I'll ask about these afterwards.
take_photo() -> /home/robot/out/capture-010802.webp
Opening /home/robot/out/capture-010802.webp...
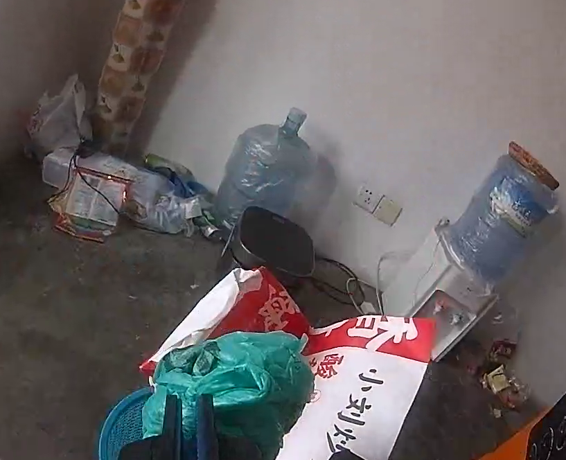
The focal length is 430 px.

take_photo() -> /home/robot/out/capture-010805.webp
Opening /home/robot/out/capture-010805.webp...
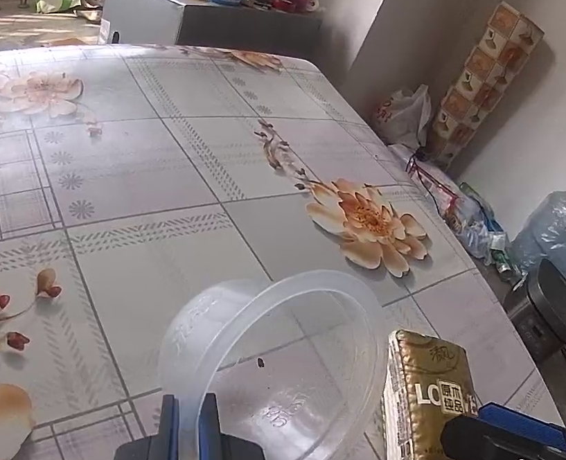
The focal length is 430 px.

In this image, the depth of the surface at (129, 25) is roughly 3.3 ft.
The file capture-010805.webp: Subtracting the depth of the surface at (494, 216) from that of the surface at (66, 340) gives -4.9 ft.
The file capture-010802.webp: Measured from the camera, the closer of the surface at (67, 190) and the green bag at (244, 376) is the green bag at (244, 376).
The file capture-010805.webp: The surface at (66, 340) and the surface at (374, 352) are 0.4 ft apart.
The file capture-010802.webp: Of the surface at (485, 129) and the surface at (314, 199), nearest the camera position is the surface at (485, 129).
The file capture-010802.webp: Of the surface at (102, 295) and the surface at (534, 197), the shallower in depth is the surface at (102, 295).
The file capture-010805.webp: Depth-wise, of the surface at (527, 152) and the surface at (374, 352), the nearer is the surface at (374, 352).
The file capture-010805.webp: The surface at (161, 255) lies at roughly 0.7 ft from the camera.
